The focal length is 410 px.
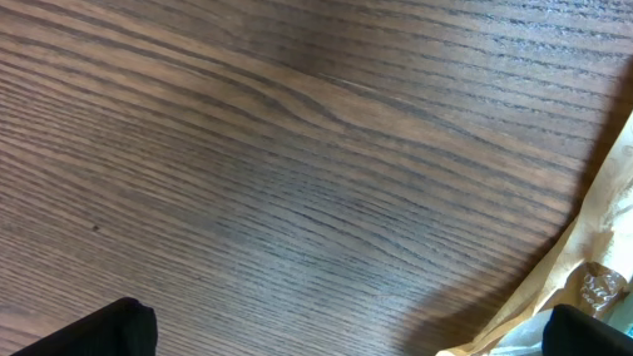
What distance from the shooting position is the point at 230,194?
0.574 feet

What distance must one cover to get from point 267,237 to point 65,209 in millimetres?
96

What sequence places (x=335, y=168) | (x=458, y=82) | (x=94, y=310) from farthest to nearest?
(x=94, y=310), (x=335, y=168), (x=458, y=82)

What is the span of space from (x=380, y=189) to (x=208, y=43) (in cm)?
8.6

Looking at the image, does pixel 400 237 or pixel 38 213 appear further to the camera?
pixel 38 213

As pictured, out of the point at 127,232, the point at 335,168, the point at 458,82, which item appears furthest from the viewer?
the point at 127,232

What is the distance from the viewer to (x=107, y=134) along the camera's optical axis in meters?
0.176

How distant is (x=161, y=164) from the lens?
17.6cm

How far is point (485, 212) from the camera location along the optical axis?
0.510 feet

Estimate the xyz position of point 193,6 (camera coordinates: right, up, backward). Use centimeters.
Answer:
(-4.4, 6.2, -15.1)

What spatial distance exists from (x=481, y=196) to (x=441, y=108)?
0.125 feet

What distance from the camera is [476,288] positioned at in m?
0.167

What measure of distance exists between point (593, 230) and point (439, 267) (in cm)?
6.0

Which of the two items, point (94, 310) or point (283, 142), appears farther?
point (94, 310)

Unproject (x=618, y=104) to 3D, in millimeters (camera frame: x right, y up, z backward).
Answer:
(105, 25, -133)

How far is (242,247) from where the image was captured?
0.599 feet

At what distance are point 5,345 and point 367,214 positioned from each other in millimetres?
219

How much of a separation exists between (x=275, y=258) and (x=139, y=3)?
11.4cm

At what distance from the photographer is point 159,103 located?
16.7 cm

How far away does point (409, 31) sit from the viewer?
139 mm

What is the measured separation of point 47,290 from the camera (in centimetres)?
21.5

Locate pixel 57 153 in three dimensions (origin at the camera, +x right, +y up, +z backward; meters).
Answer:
(-0.113, 0.011, -0.185)
